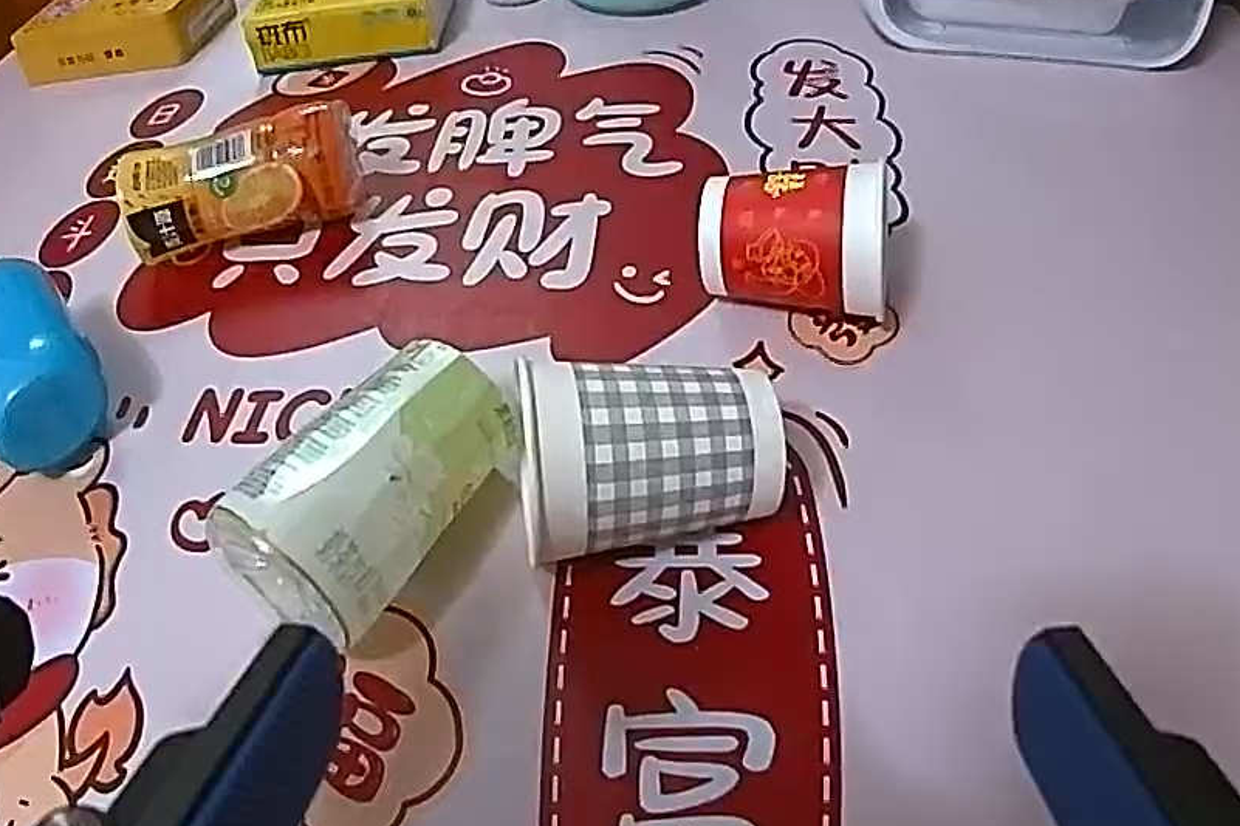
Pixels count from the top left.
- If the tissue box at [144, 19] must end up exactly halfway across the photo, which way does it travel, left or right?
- Right
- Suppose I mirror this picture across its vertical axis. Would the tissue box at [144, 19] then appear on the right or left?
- Right
